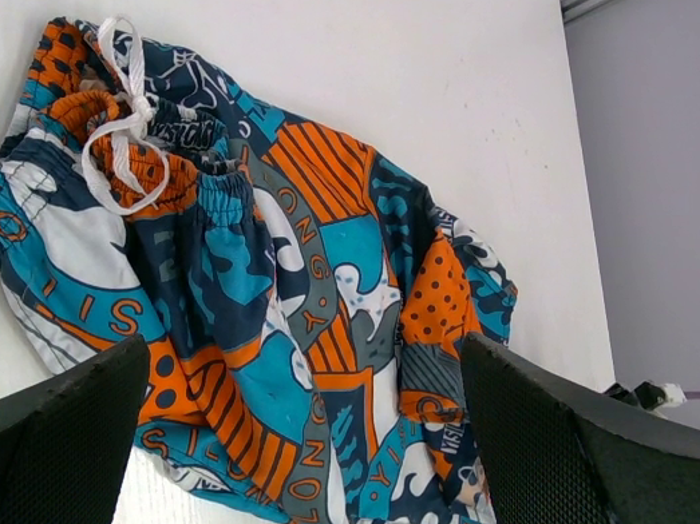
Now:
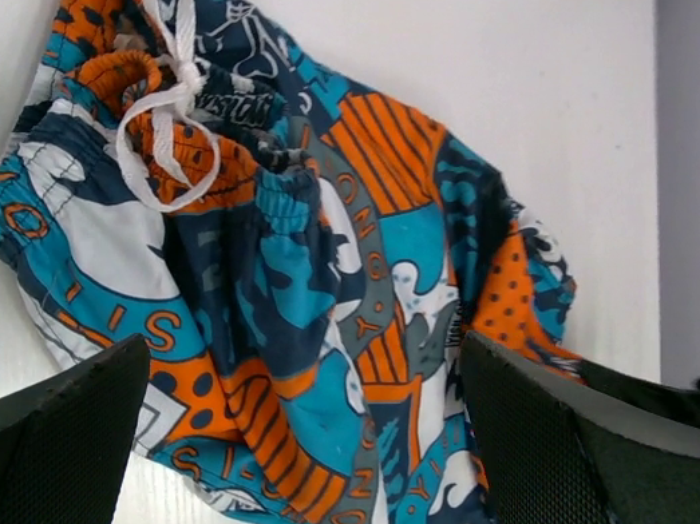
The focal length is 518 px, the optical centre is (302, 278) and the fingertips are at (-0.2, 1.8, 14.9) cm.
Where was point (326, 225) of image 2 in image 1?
[260, 220]
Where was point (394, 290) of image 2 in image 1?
[337, 288]
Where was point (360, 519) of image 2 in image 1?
[316, 488]
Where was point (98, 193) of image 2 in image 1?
[68, 201]
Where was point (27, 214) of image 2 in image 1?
[9, 220]
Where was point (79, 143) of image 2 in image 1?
[51, 162]
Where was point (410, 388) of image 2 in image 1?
[361, 378]
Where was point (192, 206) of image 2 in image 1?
[147, 211]
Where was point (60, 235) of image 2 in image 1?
[37, 238]
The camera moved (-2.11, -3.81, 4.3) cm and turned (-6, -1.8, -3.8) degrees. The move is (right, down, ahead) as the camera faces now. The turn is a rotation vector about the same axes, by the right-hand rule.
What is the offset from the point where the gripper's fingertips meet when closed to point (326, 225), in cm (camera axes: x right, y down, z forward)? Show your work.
Same point in image 1: (260, 220)
Lens distortion: small
Corrected for the turn = (260, 220) rotated by (6, 1.8, 3.8) degrees = (282, 162)
Parallax in y = 162 - 225 = -63 px
Pixels from centre = 162 - 278 = -116 px
Depth = (focal length * move down - pixels from centre * move ahead) / parallax = (518 * (-3.81) - (-116) * 4.3) / (-63) = (-1973.58 - (-498.8)) / (-63) = -1474.78 / (-63) = 23.4 cm
Right of the camera = (x - centre x) * depth / focal length = (326 - 302) * 23.4 / 518 = 1.1 cm
Down from the camera = (y - centre y) * depth / focal length = (225 - 278) * 23.4 / 518 = -2.4 cm
From the fingertips = (right, down, depth) - fingertips = (1.1, -2.4, 23.4) - (-0.2, 1.8, 14.9) = (1.3, -4.2, 8.5) cm
Between the fingers? no
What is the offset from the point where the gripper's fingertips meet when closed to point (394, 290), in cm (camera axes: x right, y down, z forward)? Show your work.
Same point in image 1: (337, 288)
Lens distortion: small
Corrected for the turn = (337, 288) rotated by (6, 1.8, 3.8) degrees = (355, 236)
Parallax in y = 236 - 290 = -54 px
Pixels from centre = 236 - 278 = -42 px
Depth = (focal length * move down - pixels from centre * move ahead) / parallax = (518 * (-3.81) - (-42) * 4.3) / (-54) = (-1973.58 - (-180.6)) / (-54) = -1792.98 / (-54) = 33.2 cm
Right of the camera = (x - centre x) * depth / focal length = (394 - 302) * 33.2 / 518 = 5.9 cm
Down from the camera = (y - centre y) * depth / focal length = (290 - 278) * 33.2 / 518 = 0.8 cm
From the fingertips = (right, down, depth) - fingertips = (5.9, 0.8, 33.2) - (-0.2, 1.8, 14.9) = (6.1, -1.0, 18.3) cm
Between the fingers? no
